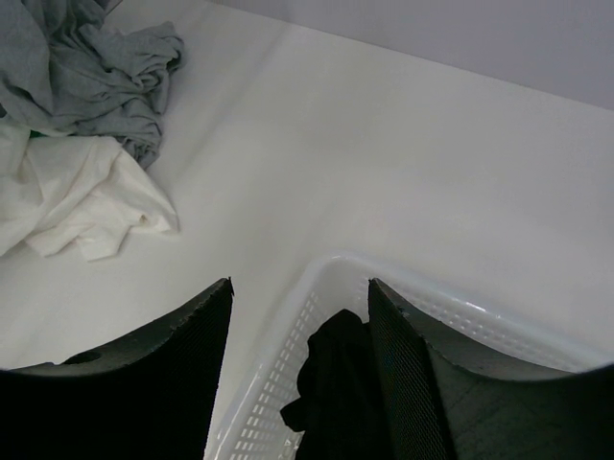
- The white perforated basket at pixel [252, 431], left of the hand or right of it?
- left
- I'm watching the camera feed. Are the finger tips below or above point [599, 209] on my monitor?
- below
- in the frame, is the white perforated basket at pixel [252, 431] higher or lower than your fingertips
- lower
